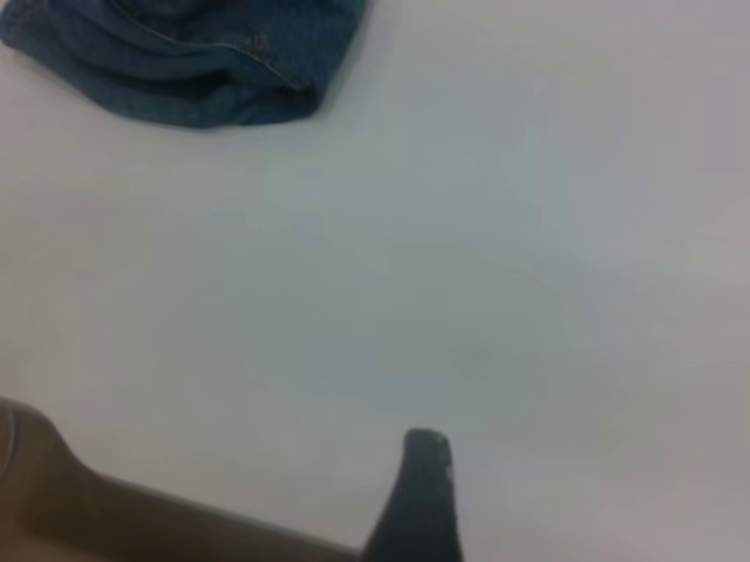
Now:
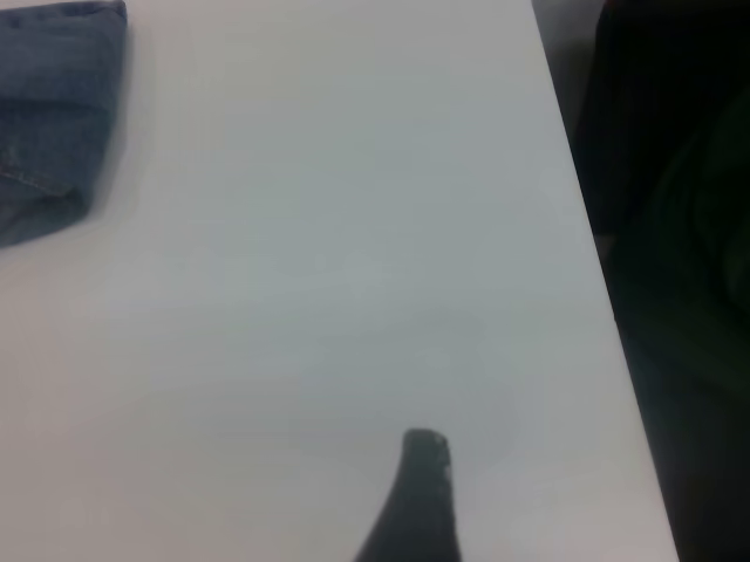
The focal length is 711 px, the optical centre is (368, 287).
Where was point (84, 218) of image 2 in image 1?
[309, 116]
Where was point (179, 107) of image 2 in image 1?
[422, 27]
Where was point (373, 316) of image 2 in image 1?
[565, 284]
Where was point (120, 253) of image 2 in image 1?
[335, 158]
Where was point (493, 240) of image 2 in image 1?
[716, 240]
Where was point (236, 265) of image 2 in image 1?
[440, 197]
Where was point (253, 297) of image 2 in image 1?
[450, 233]
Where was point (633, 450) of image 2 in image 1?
out of view
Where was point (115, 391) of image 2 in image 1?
[304, 285]
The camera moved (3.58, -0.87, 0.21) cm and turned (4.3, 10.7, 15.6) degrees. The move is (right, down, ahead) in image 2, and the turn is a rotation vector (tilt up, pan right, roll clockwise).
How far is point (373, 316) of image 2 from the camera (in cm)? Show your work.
Same point in image 1: (565, 284)
Lens distortion: small
With the camera's turn undone = (565, 284) rotated by (-4.3, -10.7, -15.6) degrees = (428, 303)
Shift in x = 428 - 373 = 55 px
Pixels from centre = 428 - 368 = 60 px
Depth = (focal length · move right - pixels from centre · move ahead) / shift = (711 · 3.58 - 60 · 0.21) / 55 = (2545.38 - 12.6) / 55 = 2532.78 / 55 = 46.1 cm
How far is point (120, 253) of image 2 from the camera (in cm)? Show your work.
Same point in image 1: (335, 158)
Lens distortion: small
With the camera's turn undone = (335, 158) rotated by (-4.3, -10.7, -15.6) degrees = (174, 241)
Shift in x = 174 - 120 = 54 px
Pixels from centre = 174 - 368 = -194 px
Depth = (focal length · move right - pixels from centre · move ahead) / shift = (711 · 3.58 - (-194) · 0.21) / 54 = (2545.38 - (-40.74)) / 54 = 2586.12 / 54 = 47.9 cm
